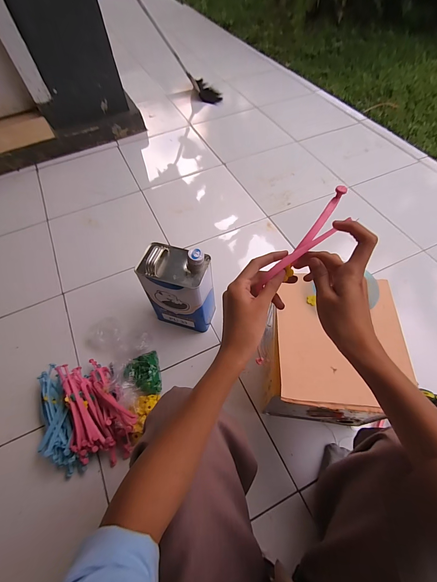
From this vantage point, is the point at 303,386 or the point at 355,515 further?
the point at 303,386

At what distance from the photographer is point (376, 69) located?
6.676ft

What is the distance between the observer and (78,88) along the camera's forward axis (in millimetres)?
1185

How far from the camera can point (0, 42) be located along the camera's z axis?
3.336ft

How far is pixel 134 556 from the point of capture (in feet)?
0.664

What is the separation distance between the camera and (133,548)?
0.677 feet

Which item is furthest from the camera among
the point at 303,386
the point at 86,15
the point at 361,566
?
the point at 86,15

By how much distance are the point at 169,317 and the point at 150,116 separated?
1.225 m

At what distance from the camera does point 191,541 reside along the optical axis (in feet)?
0.904

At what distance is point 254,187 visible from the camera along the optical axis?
1.115 meters

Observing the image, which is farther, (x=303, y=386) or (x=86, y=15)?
(x=86, y=15)

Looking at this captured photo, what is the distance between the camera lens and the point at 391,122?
1.713 meters

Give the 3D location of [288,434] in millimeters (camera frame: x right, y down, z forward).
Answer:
(172, 354, 619)

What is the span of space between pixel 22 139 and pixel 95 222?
21.57 inches

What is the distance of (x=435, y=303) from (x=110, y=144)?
1.513m

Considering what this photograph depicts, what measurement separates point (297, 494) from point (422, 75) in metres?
2.688

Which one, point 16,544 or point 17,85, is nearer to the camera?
point 16,544

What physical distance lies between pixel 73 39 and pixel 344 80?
1.796 meters

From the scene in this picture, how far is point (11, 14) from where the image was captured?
960 mm

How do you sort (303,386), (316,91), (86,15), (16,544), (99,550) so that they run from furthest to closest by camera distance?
1. (316,91)
2. (86,15)
3. (16,544)
4. (303,386)
5. (99,550)

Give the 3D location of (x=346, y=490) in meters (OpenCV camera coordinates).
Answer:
(0.168, 0.263, 0.329)

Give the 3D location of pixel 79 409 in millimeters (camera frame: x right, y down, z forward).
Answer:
(-317, 274, 583)

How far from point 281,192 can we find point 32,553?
1277 millimetres
